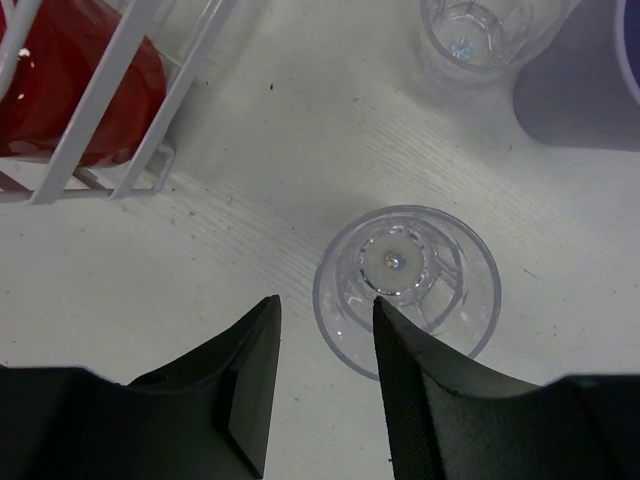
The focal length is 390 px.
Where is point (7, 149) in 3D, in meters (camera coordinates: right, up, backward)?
(-0.131, 0.040, -0.159)

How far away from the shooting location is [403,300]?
26.7 centimetres

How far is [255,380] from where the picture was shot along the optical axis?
9.5cm

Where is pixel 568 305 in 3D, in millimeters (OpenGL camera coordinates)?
(158, -39, -256)

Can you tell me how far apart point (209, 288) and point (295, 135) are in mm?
123

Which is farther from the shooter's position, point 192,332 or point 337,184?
point 192,332

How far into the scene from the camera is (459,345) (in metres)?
0.267

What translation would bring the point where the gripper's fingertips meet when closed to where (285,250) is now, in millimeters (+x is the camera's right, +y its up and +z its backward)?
(-28, 15, -121)

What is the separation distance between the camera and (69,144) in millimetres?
166

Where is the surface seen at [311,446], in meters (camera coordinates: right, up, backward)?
(-0.012, -0.148, -0.289)

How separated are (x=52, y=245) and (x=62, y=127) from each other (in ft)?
0.534

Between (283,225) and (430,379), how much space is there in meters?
0.206

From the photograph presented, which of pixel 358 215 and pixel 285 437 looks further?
pixel 285 437

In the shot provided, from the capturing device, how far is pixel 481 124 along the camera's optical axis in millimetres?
246

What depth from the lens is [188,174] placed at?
0.886 ft

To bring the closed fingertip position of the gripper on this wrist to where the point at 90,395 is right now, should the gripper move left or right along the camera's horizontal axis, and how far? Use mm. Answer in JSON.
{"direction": "left", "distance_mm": 21}

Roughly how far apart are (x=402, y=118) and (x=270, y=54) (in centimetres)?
9.5

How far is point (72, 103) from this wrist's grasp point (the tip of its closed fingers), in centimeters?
13.0

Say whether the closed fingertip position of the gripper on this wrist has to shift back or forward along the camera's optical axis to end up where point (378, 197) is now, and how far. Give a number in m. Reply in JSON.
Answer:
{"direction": "forward", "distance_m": 0.109}

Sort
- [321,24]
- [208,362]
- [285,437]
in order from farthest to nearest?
[285,437] → [321,24] → [208,362]

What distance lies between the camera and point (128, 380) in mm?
296

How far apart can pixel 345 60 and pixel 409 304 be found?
16.5cm

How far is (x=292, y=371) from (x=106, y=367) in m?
0.144

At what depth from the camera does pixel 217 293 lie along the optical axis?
28.0 cm

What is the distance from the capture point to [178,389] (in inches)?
2.53

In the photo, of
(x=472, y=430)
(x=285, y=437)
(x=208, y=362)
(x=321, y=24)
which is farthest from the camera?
(x=285, y=437)
